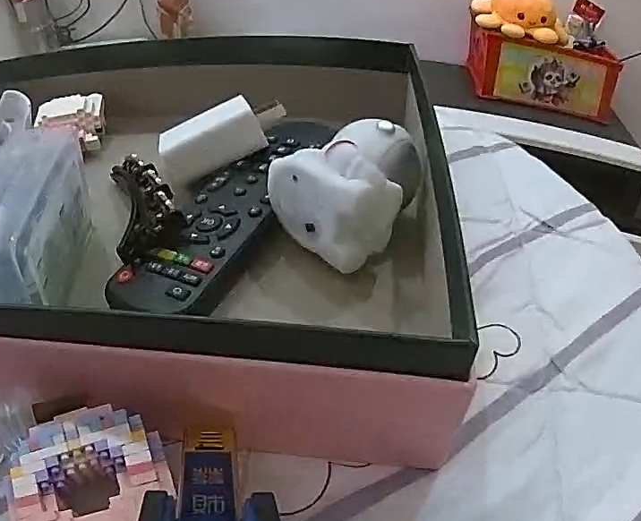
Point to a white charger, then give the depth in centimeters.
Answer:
[216,136], 25.9 centimeters

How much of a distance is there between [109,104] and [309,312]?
22.0 centimetres

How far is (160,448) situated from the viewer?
0.15m

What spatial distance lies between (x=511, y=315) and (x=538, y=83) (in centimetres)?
107.0

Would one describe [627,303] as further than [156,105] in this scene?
No

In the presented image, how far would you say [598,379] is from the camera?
20.0 centimetres

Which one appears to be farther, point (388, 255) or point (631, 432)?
point (388, 255)

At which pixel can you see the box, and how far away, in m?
(126,378), 0.153 m

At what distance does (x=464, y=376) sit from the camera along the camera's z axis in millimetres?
142

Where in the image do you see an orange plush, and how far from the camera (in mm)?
(521, 5), 1022 mm

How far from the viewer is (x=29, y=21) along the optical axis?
1.17m

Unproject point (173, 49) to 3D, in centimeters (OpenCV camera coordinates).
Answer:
(-8.4, -13.5, 32.0)

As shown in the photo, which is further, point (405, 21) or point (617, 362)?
point (405, 21)

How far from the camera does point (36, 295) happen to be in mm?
177

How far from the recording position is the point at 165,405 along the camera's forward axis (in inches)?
6.28

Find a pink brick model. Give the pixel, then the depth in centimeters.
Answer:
[86,503], 13.4 centimeters

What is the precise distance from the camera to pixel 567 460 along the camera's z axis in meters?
0.17

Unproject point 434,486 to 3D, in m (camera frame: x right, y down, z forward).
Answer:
(0.039, 0.070, 0.164)

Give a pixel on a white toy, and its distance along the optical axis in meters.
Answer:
(346, 190), 0.204 meters

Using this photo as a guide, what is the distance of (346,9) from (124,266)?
123.2 cm

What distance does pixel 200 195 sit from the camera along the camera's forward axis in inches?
9.83

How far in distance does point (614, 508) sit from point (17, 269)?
0.730 feet

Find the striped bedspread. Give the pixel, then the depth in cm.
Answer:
(529, 476), 16.8 cm
